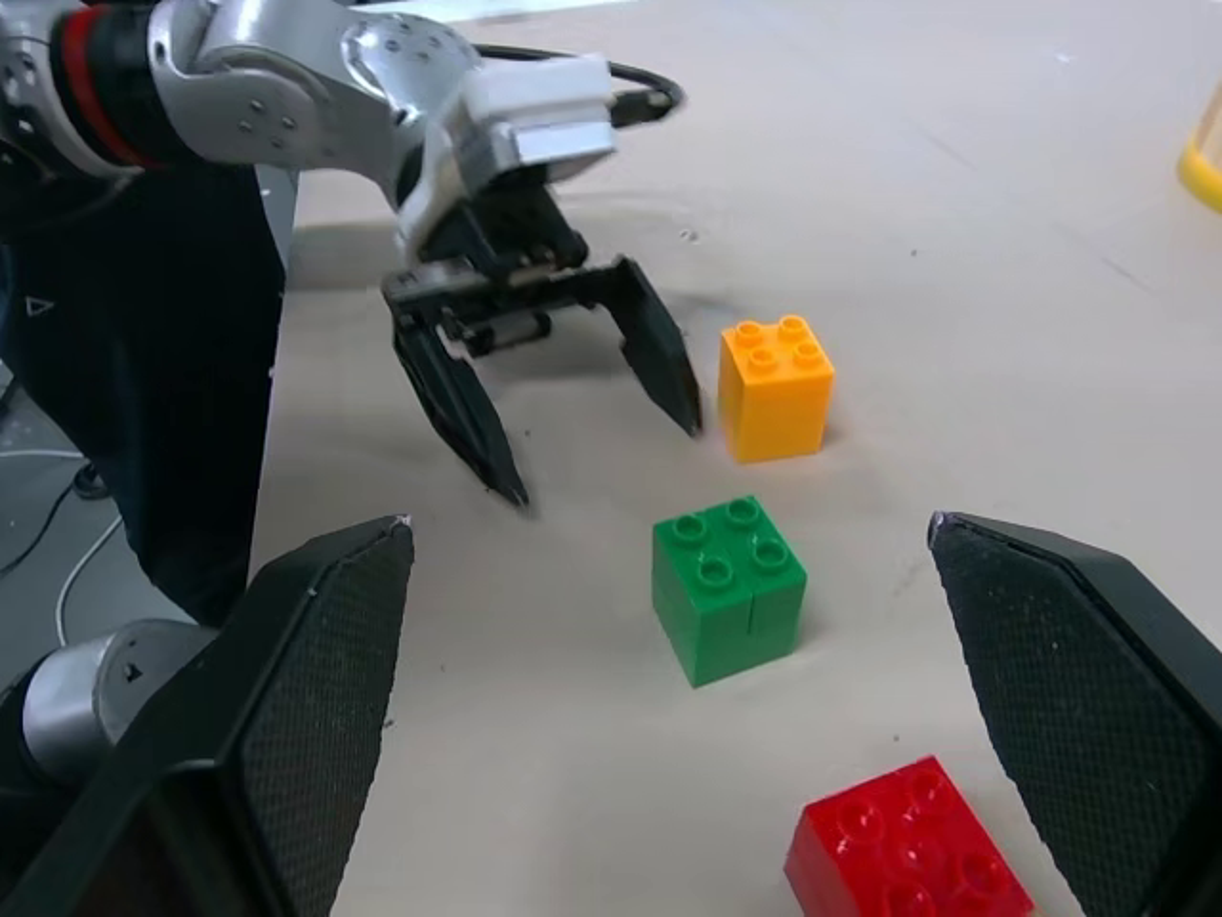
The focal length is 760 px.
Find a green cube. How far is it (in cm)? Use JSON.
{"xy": [728, 574], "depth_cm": 19.4}
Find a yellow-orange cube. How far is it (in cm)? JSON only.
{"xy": [774, 386], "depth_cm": 25.2}
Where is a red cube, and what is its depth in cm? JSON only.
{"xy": [892, 845], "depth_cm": 14.9}
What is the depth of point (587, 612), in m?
0.233
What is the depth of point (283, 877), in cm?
6.2
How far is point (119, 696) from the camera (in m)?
0.351
